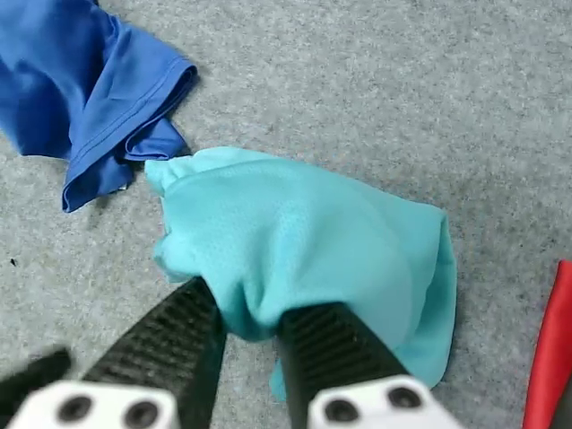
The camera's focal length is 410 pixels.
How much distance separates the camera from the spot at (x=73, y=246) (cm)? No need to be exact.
36
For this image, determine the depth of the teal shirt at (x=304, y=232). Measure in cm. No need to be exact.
12
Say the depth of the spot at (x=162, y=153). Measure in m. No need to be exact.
0.33
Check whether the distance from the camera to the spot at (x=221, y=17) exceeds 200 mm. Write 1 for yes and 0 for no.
1
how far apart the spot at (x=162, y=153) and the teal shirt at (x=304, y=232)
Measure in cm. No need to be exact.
23
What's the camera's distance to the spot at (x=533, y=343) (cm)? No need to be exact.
26
